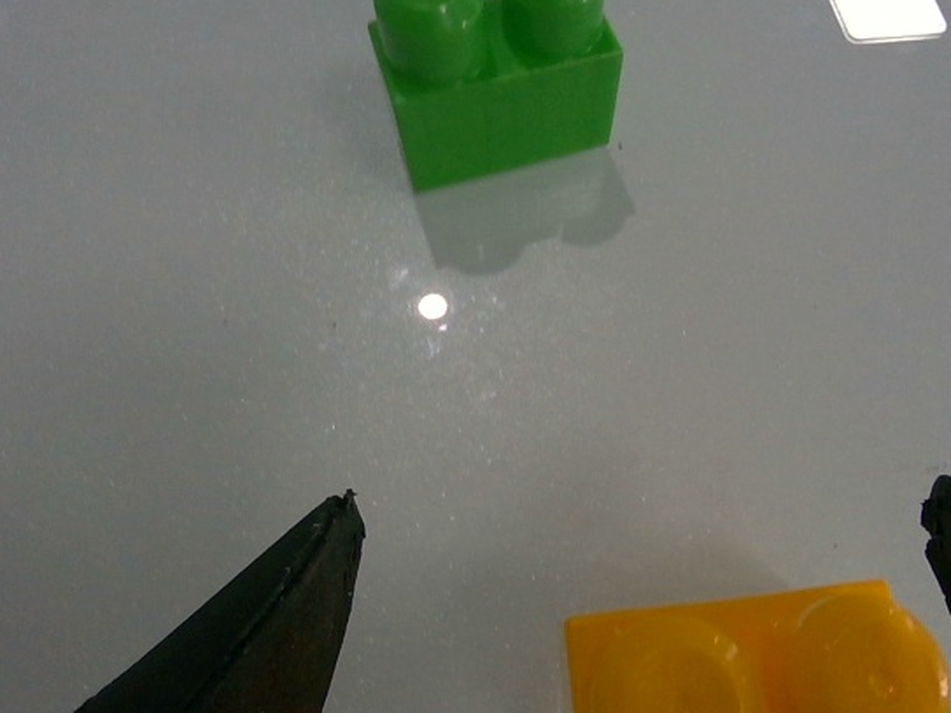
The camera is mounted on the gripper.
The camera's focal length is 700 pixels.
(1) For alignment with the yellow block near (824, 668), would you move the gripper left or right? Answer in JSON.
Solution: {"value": "right"}
